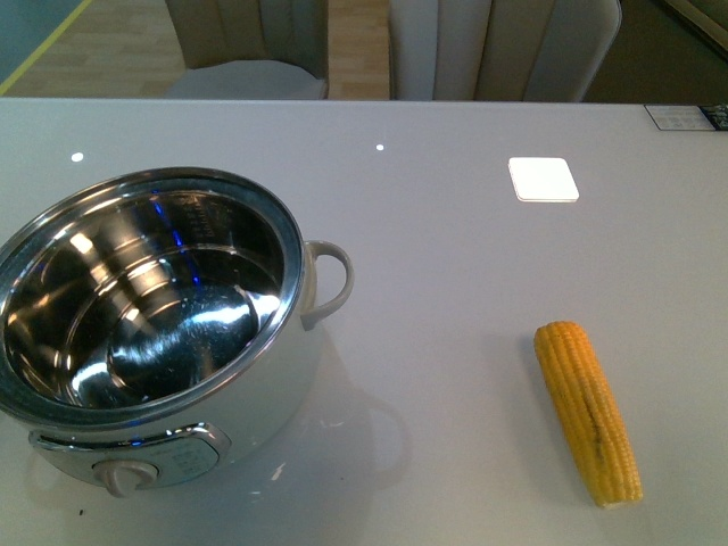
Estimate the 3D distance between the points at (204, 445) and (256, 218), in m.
0.186
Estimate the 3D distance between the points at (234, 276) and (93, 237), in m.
0.127
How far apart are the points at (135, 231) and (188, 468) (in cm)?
18.0
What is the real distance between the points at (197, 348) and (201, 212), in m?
0.130
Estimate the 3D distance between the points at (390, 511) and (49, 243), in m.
0.360
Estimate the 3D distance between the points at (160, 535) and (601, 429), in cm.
34.1
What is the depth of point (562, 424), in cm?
38.0
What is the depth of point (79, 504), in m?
0.358
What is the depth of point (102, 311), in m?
0.426
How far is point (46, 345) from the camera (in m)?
0.386
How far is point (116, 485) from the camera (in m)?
0.280
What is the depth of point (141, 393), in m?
0.367
